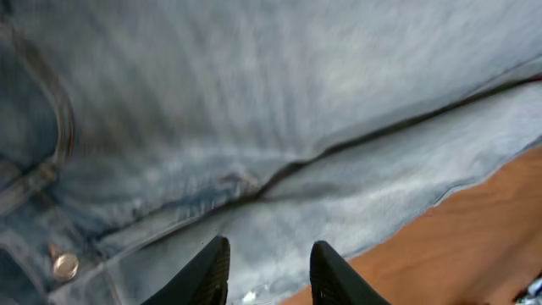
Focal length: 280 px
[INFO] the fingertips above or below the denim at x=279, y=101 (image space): below
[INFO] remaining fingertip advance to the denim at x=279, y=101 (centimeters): 17.0
